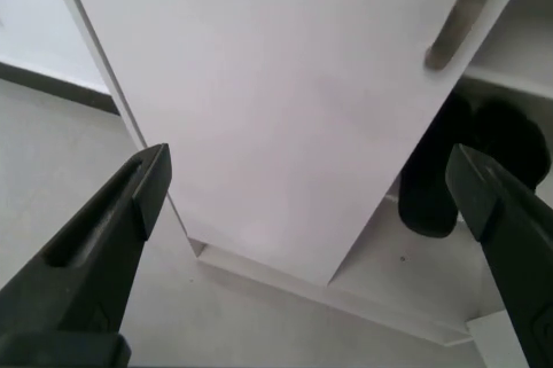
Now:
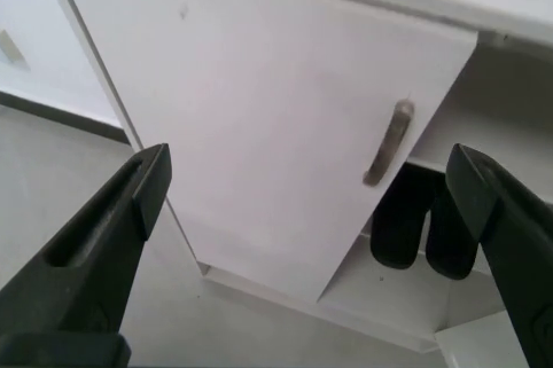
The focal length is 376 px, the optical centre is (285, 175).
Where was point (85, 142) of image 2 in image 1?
[67, 112]
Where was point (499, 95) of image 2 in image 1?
out of view
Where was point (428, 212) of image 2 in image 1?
hidden
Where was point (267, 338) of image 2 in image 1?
[270, 329]
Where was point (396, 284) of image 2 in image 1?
[420, 266]
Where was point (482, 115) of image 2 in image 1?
out of view
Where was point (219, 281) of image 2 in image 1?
[215, 264]
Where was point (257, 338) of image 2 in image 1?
[258, 329]
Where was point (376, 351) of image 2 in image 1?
[394, 344]
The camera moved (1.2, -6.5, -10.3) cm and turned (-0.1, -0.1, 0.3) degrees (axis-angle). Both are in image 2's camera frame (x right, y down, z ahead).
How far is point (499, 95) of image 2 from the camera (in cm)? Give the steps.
Match in image 1: out of view, so can't triangulate
Estimated depth ≈ 43.8 cm
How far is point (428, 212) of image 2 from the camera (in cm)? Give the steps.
Match in image 1: hidden, so can't triangulate
Estimated depth ≈ 59.3 cm
